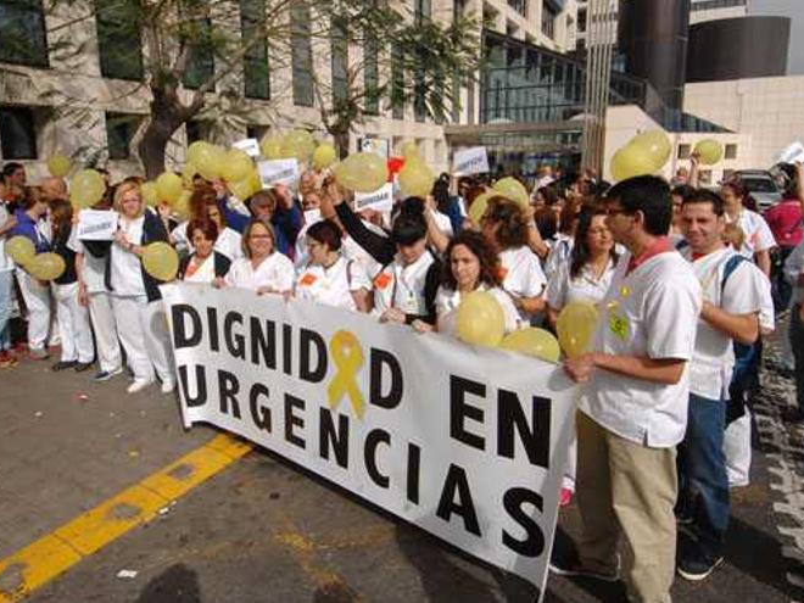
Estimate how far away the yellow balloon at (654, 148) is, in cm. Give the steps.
Opposite edges: (638, 132), (668, 162)
Actual span ≈ 26.9 cm
Apparent span = √((668 − 638)² + (162 − 132)²) = 42 px
Focal length ≈ 620 px
Distance from the camera = focal length × actual span / apparent span = 620 × 26.9 / 42 = 397.1 cm
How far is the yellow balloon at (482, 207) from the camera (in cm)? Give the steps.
Opposite edges: (496, 191), (470, 224)
Actual span ≈ 33.4 cm
Apparent span = √((496 − 470)² + (224 − 191)²) = 42 px
Distance from the camera = focal length × actual span / apparent span = 620 × 33.4 / 42 = 493.0 cm
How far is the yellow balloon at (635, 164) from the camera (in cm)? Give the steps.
Opposite edges: (610, 176), (661, 165)
Actual span ≈ 32.0 cm
Apparent span = √((661 − 610)² + (176 − 165)²) = 52 px
Distance from the camera = focal length × actual span / apparent span = 620 × 32.0 / 52 = 381.5 cm
